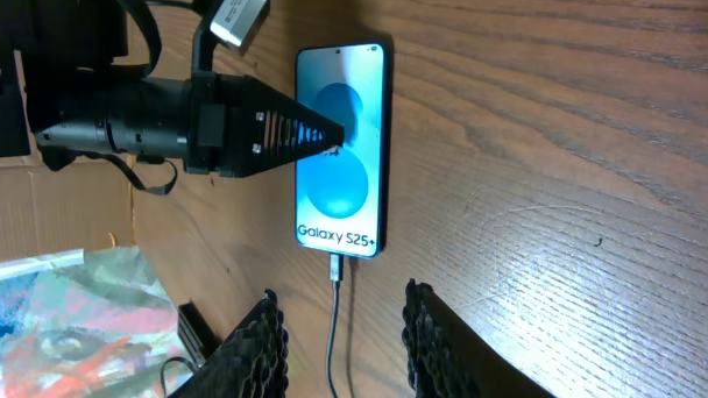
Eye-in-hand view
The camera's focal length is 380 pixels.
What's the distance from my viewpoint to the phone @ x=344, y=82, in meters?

0.280 metres

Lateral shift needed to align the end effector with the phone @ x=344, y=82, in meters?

0.008 metres to the right

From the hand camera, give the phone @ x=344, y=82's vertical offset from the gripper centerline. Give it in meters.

0.025 metres up

